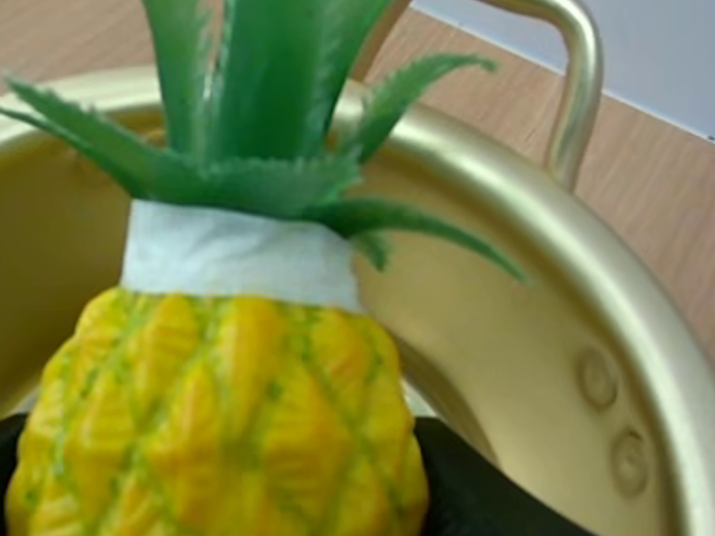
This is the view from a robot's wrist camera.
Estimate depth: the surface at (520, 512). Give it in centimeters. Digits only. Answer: 8.3
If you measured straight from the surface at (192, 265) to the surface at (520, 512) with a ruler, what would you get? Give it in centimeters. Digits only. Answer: 4.8
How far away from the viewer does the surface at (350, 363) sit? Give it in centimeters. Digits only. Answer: 8.8
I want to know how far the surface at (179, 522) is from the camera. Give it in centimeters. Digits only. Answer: 7.5
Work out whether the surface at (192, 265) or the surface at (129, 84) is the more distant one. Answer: surface at (129, 84)
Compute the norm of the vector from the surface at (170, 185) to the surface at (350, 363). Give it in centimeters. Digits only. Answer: 3.2
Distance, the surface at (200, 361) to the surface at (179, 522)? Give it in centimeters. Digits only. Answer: 1.7
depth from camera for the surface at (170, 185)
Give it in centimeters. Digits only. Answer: 9.0
